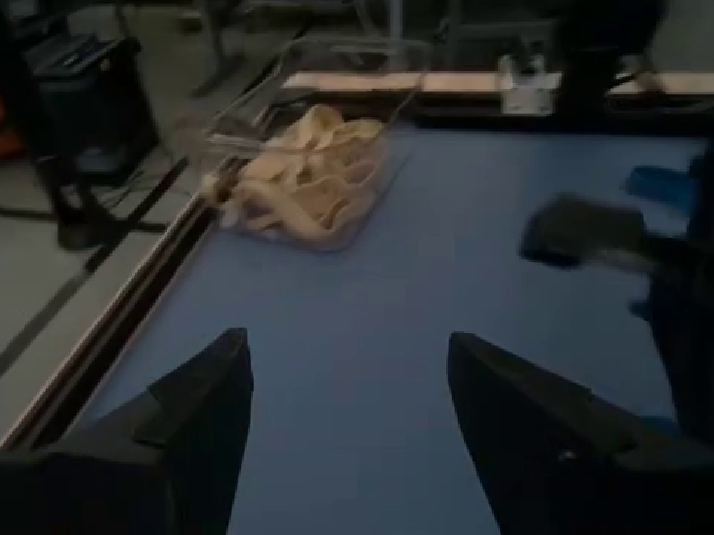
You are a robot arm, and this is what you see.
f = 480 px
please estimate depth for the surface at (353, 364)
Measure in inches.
~13.3 inches
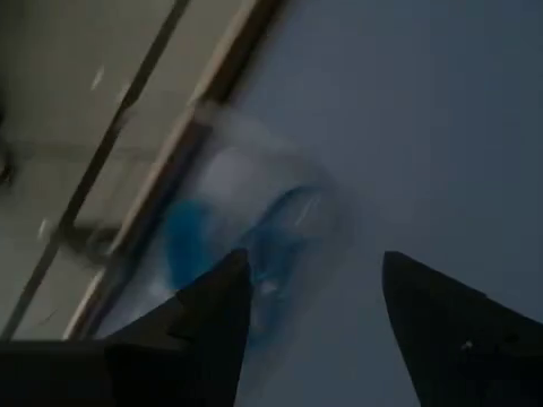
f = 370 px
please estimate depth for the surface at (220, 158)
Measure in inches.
~13.8 inches
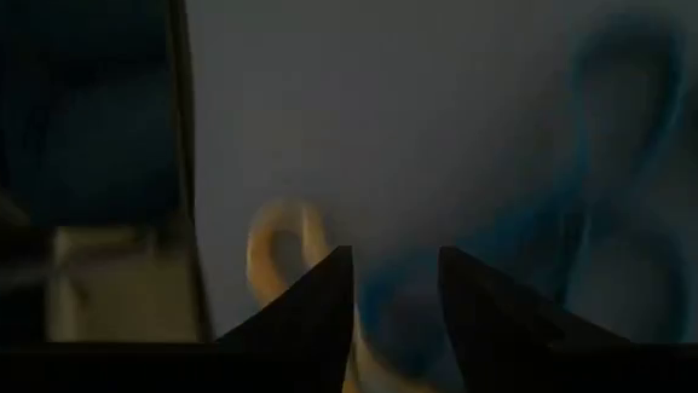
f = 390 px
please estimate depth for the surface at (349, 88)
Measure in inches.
~7.3 inches
